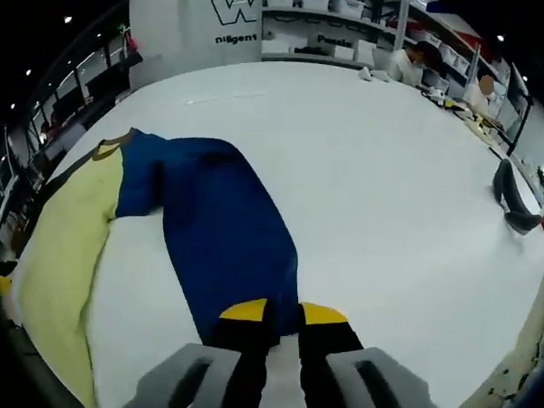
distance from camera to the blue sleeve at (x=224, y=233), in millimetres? 149 mm
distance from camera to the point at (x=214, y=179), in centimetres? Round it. 18 cm
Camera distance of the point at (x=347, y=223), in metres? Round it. 0.16 m
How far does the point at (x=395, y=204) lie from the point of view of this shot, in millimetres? 173 mm
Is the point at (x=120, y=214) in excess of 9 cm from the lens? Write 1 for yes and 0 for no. 1
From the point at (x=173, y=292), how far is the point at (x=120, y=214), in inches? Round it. 5 in
